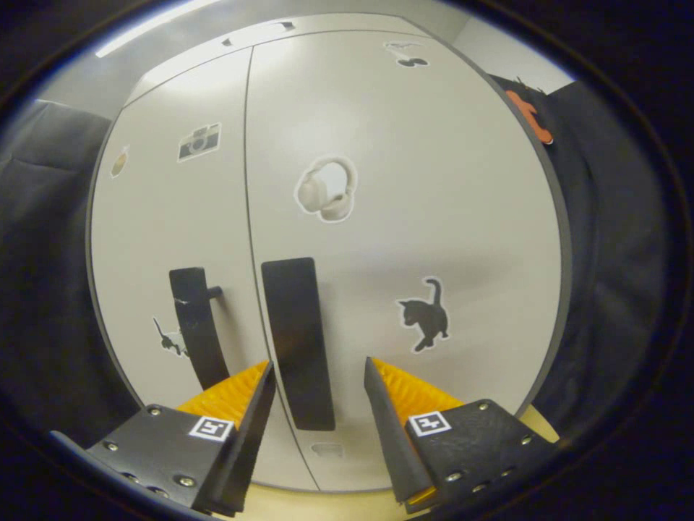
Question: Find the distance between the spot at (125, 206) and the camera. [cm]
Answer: That's 16.4 cm.

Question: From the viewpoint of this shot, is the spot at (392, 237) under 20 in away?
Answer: yep

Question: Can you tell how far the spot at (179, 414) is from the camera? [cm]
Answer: 5.3 cm, roughly.

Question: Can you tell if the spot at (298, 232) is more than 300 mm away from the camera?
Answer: nope

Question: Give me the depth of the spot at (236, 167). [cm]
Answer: The depth is 16.8 cm.

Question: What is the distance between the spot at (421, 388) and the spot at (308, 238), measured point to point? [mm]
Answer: Best guess: 134 mm.

